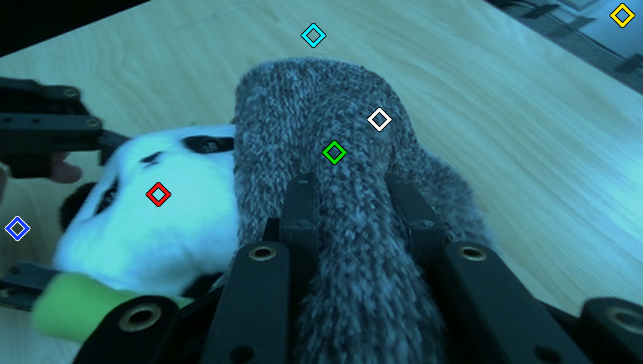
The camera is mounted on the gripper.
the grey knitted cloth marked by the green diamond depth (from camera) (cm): 10.4
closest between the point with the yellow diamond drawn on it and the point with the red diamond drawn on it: point with the red diamond drawn on it
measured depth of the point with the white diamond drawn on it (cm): 13.5
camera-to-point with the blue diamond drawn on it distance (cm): 23.9
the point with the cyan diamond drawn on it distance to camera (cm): 33.1
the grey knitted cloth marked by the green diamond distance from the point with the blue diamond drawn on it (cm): 26.6
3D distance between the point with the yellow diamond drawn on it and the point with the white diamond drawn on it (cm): 181.0
